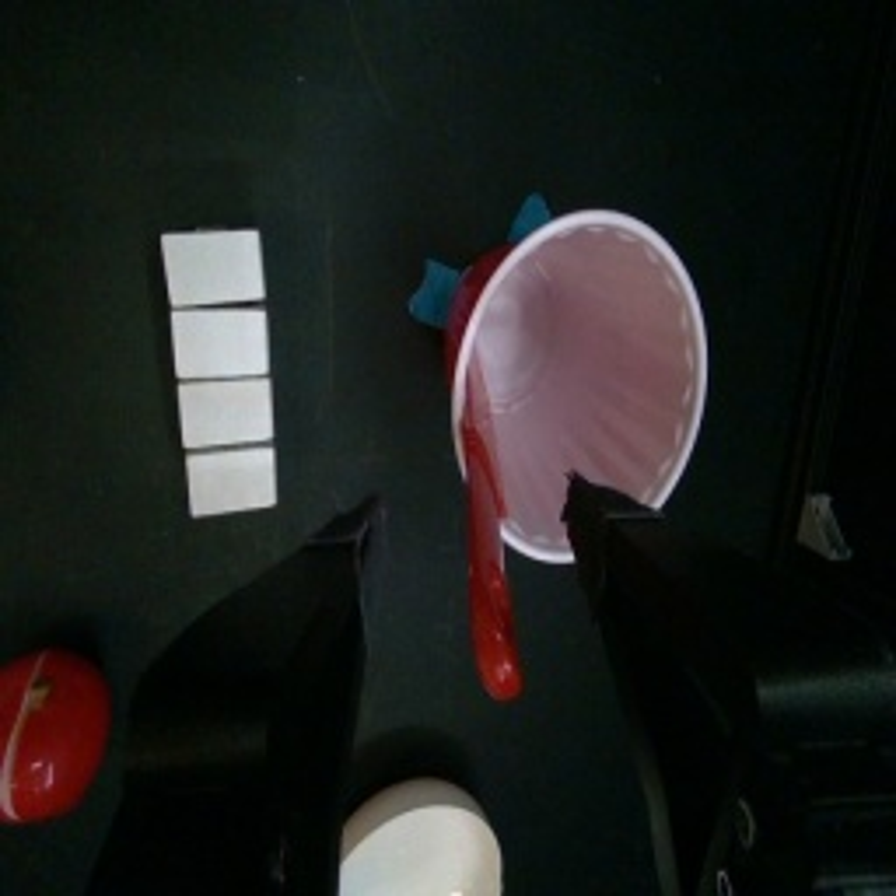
- If the white segmented block seen at [222, 369] were shoved sideways into the red cup, which side of the white segmented block seen at [222, 369] would take the hit, left or right, as the camera sees it?
= right
- If the arm carries something sideways from the red cup to the white segmented block seen at [222, 369], which direction does it move across the picture, right or left?
= left
